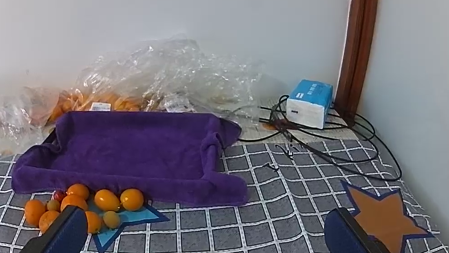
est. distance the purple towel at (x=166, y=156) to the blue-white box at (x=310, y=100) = 327 mm
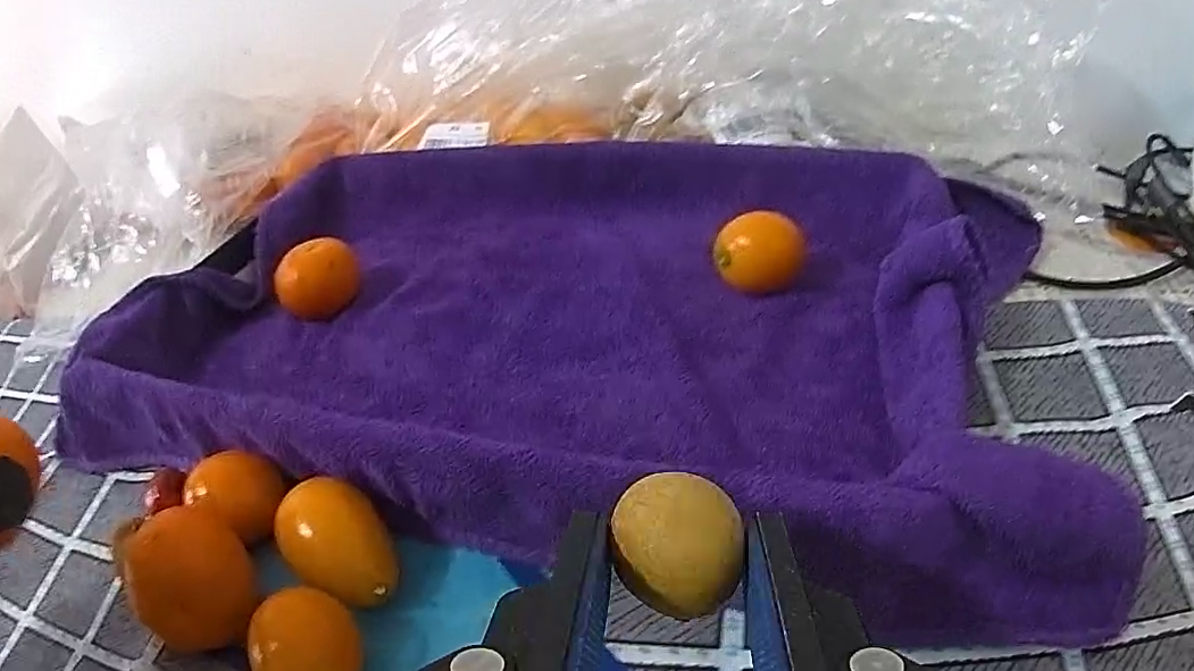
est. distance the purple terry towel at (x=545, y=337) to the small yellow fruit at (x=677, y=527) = 165 mm
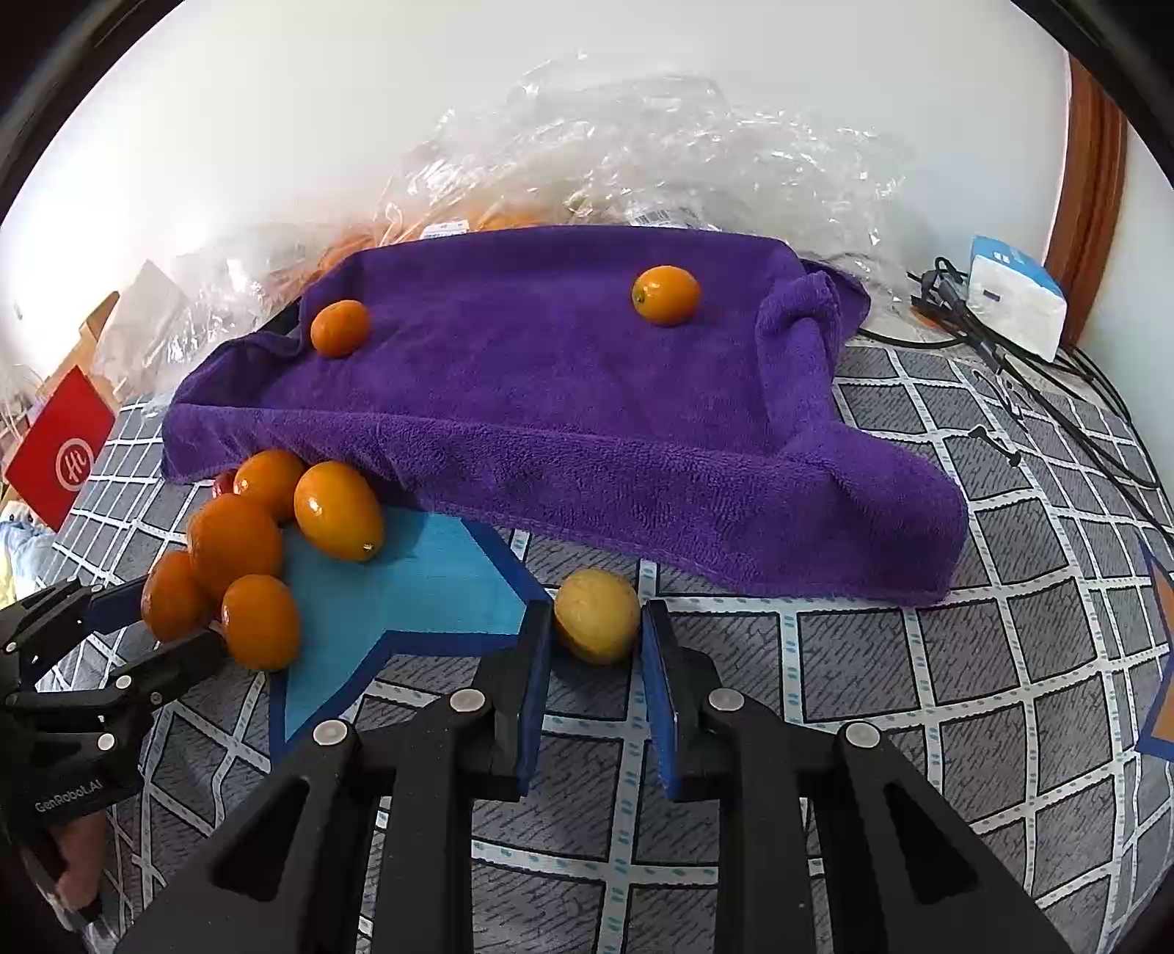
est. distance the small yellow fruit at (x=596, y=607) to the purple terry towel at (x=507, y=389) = 122 mm
